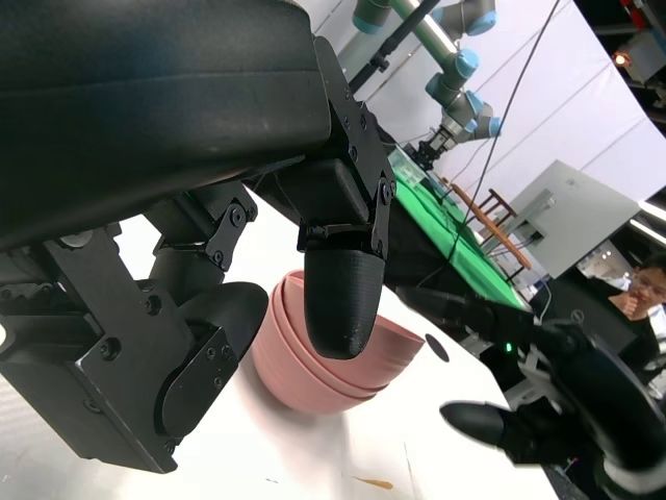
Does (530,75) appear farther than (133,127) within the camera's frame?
Yes

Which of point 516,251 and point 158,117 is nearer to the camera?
point 158,117

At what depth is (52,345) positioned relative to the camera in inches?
3.16

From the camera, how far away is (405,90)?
2.01 m

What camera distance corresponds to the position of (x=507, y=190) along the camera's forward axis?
2357 mm

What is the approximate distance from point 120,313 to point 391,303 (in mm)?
633

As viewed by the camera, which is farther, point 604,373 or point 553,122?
point 553,122

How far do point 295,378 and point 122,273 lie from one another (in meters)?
0.22

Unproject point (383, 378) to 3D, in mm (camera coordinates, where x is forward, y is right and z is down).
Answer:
(281, 30, 88)

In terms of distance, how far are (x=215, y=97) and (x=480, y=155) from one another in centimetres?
227.0

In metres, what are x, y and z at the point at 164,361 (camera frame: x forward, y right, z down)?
(0.096, -0.041, 0.026)

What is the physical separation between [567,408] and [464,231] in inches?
48.05

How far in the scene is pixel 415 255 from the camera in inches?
42.45

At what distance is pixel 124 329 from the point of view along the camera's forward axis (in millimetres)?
85

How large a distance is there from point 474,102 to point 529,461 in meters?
1.29

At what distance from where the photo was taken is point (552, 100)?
7.038 feet

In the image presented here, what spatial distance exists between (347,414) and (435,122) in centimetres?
195.1

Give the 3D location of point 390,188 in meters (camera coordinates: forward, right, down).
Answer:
(0.149, 0.019, -0.022)

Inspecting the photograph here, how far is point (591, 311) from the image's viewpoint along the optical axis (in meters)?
1.50

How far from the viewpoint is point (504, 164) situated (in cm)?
229.7

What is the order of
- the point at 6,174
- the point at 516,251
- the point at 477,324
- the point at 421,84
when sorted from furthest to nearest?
the point at 421,84 → the point at 516,251 → the point at 477,324 → the point at 6,174

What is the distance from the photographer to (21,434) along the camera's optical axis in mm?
186

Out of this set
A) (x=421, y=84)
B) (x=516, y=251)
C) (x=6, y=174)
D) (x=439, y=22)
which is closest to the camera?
(x=6, y=174)
